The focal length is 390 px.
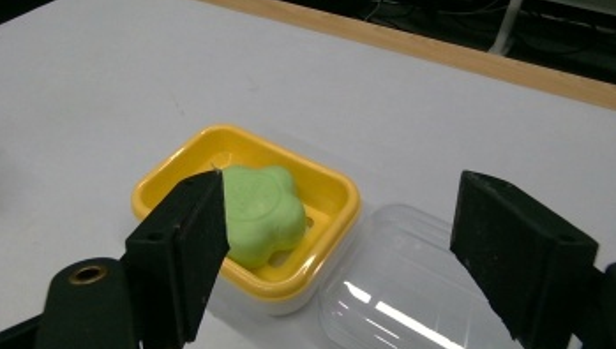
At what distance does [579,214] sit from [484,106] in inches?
4.77

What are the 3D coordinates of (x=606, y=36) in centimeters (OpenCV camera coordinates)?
(130.3, -60.5, 168.1)

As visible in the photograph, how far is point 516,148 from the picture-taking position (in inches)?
11.87

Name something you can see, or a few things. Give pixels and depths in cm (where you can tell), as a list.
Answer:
- green flower-shaped soap [263,210]: 21.4 cm
- yellow soap dish [170,175]
- clear plastic lid [428,323]

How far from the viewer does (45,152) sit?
0.32 m

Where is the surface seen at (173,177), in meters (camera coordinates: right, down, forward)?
(-0.092, 0.002, 0.262)

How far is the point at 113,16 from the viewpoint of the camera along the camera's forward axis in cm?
48.7

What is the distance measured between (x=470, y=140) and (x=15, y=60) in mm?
484

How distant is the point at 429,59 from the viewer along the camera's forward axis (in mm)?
414

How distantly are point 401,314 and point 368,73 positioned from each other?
9.50 inches

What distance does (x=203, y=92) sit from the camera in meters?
0.37

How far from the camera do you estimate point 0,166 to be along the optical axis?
0.32 meters

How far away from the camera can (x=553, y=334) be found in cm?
7.1

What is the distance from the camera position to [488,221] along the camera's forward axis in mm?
86

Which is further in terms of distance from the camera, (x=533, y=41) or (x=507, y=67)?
(x=533, y=41)

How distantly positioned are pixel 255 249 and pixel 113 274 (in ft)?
0.48

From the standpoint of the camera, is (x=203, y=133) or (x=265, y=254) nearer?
(x=265, y=254)

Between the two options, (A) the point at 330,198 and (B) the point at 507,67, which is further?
(B) the point at 507,67
